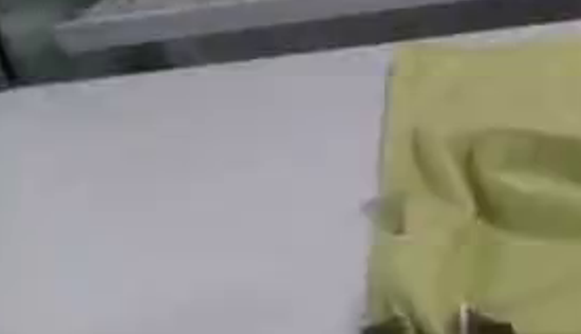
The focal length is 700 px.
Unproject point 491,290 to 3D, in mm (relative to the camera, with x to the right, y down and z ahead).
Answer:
(68, 42, 229)

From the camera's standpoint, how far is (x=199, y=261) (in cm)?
29.5

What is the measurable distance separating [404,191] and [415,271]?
7.2 centimetres

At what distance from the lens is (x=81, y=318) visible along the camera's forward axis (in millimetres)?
276

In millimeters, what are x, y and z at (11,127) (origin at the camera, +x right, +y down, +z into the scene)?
(-177, -25, 482)

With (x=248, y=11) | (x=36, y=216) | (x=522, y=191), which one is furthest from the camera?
(x=248, y=11)

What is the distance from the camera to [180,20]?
96.3 cm

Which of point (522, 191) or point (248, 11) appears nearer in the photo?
point (522, 191)

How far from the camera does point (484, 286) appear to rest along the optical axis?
233mm

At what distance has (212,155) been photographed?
1.264 feet

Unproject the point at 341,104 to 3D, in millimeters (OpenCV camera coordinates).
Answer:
(31, -37, 416)

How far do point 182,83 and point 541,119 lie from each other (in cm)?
26.0

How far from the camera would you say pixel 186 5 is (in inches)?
38.55

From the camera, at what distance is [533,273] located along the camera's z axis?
0.777 ft

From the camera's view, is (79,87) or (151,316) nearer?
(151,316)

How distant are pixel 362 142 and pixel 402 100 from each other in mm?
41

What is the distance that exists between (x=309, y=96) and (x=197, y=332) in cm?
21.7

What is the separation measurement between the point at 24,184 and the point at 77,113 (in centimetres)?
10.0

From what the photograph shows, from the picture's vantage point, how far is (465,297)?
0.224m

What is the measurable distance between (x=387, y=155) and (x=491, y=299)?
4.83 inches

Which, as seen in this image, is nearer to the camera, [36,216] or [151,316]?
[151,316]

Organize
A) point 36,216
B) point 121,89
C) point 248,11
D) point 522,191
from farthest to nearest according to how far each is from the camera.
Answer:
point 248,11, point 121,89, point 36,216, point 522,191

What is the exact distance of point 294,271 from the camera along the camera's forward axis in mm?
275
